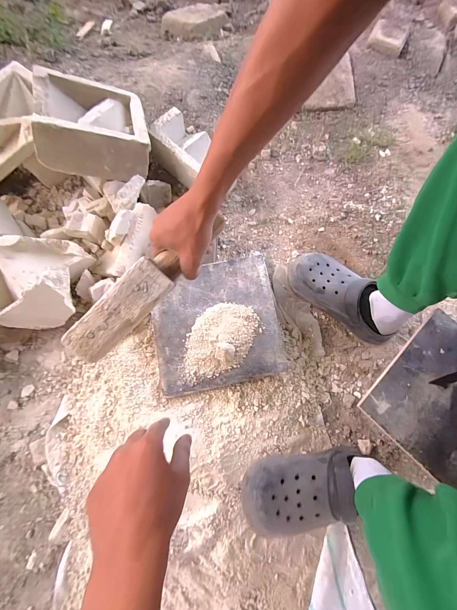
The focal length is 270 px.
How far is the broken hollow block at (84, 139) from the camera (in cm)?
58.7
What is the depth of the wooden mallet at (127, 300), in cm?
33.5
